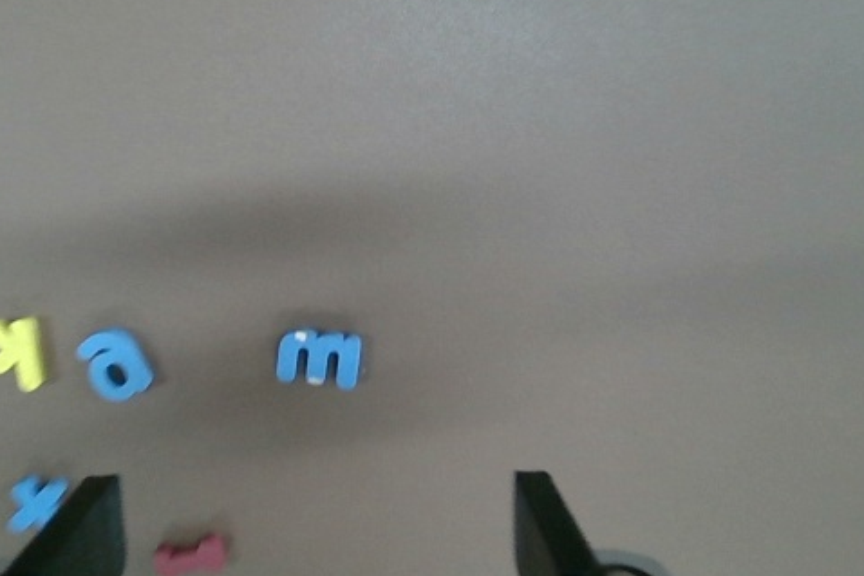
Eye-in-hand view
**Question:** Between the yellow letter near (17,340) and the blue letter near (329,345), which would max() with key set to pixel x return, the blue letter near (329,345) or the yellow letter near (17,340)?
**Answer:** the blue letter

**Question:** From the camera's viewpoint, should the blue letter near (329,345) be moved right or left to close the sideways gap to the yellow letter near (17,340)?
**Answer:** left

